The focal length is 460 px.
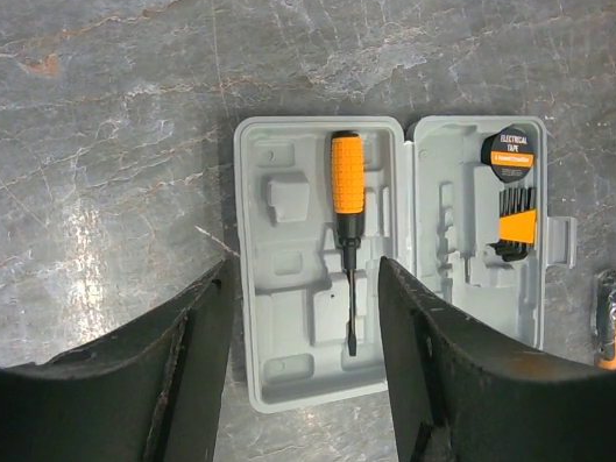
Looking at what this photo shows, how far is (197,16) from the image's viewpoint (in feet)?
0.968

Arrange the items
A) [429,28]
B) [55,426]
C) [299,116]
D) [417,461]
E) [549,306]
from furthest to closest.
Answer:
[549,306] → [429,28] → [299,116] → [417,461] → [55,426]

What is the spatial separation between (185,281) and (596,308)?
370mm

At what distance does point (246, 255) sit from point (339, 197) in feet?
0.248

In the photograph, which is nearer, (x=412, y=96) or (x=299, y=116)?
(x=299, y=116)

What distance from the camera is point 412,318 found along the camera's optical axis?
0.099 m

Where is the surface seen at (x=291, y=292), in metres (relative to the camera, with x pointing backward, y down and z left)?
(-0.331, 0.044, 0.012)

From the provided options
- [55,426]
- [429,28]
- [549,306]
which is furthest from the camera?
[549,306]

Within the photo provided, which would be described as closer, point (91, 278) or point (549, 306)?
point (91, 278)

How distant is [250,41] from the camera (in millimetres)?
307

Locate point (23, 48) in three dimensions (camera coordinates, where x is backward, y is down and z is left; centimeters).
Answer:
(-26.9, -11.0, 17.1)

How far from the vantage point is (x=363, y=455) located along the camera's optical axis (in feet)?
1.218

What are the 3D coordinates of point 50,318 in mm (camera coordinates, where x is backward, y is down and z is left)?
(-291, 55, 164)

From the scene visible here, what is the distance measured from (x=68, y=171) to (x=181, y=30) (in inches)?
4.55

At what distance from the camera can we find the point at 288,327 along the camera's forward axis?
0.331m

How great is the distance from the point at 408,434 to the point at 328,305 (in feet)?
0.728

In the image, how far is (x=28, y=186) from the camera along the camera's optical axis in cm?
27.8

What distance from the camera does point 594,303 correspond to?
42.4 cm

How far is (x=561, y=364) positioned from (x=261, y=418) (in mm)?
307

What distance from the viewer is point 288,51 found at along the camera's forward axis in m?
0.315

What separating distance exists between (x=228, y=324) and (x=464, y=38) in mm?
318

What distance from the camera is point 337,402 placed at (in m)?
0.359
